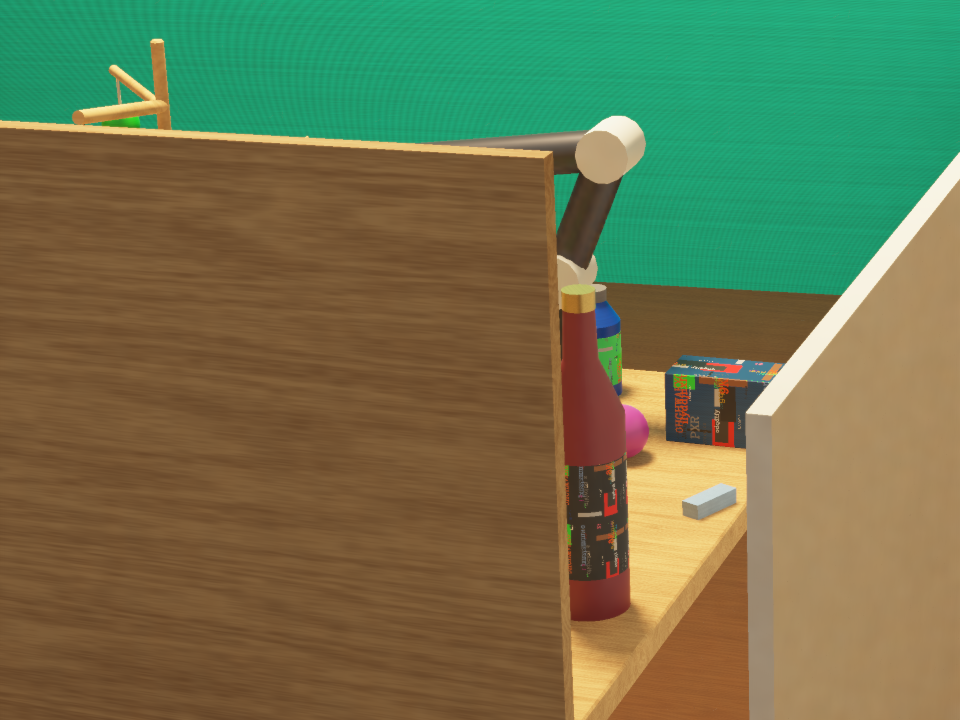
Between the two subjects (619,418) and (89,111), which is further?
(89,111)

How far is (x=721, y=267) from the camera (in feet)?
18.63

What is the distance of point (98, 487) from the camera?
2165mm

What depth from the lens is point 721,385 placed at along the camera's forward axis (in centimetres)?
269.1

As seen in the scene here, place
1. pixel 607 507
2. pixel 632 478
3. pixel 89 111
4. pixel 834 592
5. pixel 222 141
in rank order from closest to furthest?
1. pixel 222 141
2. pixel 834 592
3. pixel 607 507
4. pixel 89 111
5. pixel 632 478

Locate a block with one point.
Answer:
(709, 501)

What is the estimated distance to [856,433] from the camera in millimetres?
2179

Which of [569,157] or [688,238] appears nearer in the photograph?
[569,157]

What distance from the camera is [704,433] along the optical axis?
2.72 meters

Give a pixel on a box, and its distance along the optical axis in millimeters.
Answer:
(713, 398), 2699 millimeters

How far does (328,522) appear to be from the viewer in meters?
2.09

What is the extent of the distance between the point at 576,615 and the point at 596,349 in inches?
9.64

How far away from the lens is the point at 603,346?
2.84m

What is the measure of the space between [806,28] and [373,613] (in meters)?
3.54

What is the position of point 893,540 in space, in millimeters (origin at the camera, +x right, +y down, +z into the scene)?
(376, 164, 2353)

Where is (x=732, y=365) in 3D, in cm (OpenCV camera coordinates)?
(26.6, 0.6, 272.4)

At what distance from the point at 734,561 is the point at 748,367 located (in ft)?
5.33

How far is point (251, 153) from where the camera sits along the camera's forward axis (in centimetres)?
200.7

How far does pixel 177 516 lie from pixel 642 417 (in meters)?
0.68
